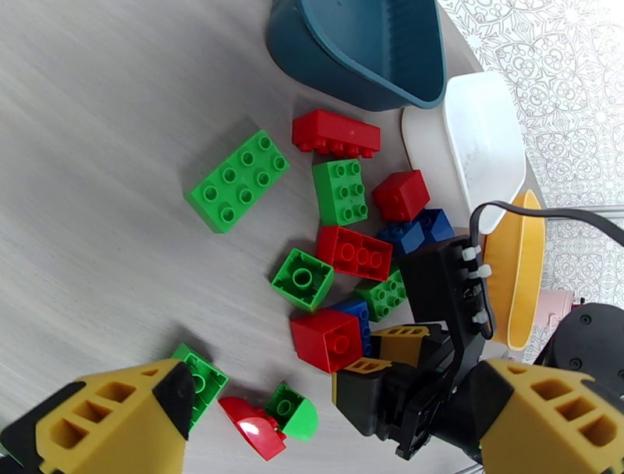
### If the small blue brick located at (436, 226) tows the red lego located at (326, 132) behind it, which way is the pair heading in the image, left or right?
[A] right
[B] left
A

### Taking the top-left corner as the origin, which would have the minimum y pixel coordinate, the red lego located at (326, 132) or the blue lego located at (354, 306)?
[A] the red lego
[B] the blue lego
A

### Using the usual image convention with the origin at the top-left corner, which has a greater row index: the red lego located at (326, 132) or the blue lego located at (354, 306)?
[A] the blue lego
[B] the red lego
A

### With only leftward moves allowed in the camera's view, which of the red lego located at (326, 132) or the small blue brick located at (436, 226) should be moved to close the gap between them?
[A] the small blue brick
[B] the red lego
A

